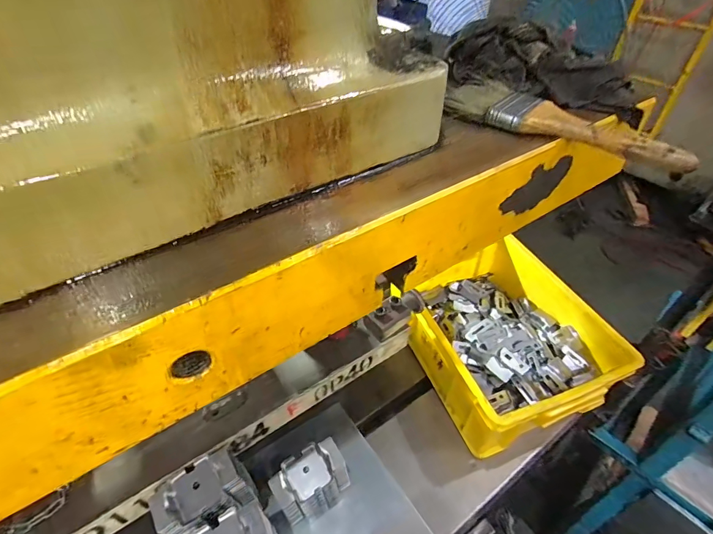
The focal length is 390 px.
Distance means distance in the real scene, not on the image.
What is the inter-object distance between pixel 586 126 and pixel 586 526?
1235mm

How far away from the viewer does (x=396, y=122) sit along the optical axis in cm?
27.6

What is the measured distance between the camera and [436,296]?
781 mm

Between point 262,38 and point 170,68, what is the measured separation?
2.09 inches

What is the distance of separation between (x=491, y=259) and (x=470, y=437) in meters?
0.39

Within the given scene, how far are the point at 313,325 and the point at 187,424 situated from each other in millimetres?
317

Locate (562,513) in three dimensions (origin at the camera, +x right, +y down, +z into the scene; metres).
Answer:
(0.763, 0.913, 1.477)

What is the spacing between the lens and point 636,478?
86.4cm

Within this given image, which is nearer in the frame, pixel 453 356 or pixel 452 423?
pixel 453 356

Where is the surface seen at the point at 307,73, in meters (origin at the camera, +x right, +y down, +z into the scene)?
(-0.030, -0.118, 0.235)

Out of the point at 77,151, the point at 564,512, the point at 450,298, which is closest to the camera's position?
the point at 77,151

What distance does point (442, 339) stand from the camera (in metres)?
0.59

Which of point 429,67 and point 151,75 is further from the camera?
point 429,67

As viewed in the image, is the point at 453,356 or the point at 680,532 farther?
the point at 680,532

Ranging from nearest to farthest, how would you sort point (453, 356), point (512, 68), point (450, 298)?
point (512, 68), point (453, 356), point (450, 298)

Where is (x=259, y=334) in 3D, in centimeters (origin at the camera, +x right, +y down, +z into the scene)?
(-6.0, 4.1, 24.1)

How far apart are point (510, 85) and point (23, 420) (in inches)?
17.30

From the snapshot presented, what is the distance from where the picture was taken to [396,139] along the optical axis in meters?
0.29

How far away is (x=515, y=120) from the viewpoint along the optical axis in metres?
0.33

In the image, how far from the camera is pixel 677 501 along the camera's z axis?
81.6cm

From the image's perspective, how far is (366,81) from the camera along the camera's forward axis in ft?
0.82

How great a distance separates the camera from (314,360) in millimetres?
552

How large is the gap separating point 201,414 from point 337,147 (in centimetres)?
40.7
